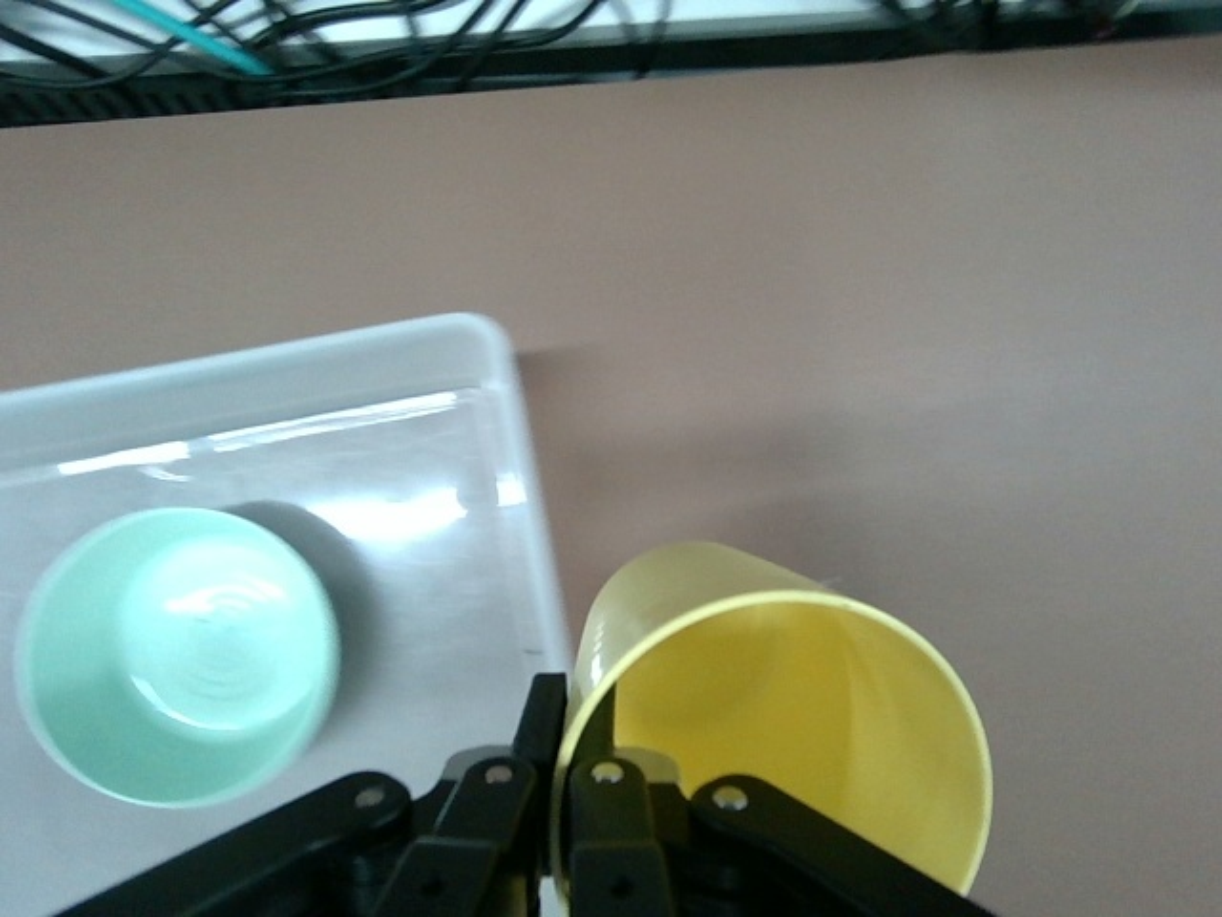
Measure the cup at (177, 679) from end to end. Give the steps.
Actual size ≈ 12.4 cm
Opposite edges: (177, 509), (177, 805)
Size in pixels = 805 − 509 = 296 px
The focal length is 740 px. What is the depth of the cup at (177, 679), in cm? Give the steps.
Depth = focal length × actual size ÷ size in pixels = 740 × 12.4 ÷ 296 = 31.0 cm
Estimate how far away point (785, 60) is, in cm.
39.0
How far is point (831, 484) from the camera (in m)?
0.375
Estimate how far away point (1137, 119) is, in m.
0.402
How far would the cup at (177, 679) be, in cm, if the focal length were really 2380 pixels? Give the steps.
Depth = focal length × actual size ÷ size in pixels = 2380 × 12.4 ÷ 296 = 99.7 cm
